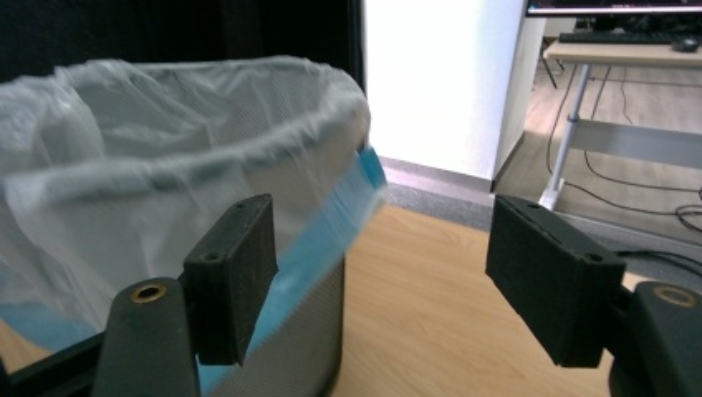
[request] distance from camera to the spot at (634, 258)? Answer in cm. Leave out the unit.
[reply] 139
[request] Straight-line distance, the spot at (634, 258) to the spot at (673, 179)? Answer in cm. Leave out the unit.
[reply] 81
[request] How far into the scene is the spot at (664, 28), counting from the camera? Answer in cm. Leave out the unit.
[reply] 126
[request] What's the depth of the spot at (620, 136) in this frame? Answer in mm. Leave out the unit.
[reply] 1537
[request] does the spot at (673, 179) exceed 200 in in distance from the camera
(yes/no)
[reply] No
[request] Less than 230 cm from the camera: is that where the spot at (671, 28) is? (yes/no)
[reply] Yes
